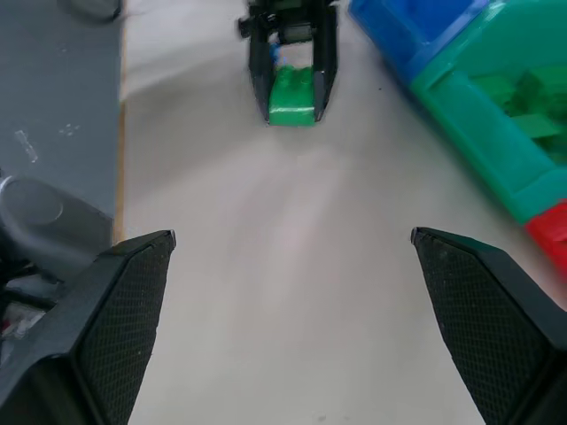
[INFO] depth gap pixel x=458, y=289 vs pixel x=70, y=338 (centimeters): 2.5
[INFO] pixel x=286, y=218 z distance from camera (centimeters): 20.8
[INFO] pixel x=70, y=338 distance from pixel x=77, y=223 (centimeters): 37.3
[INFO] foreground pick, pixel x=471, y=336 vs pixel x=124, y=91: pixel x=471, y=336
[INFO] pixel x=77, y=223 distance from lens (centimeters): 37.8
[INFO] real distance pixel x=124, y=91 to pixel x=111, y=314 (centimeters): 25.8
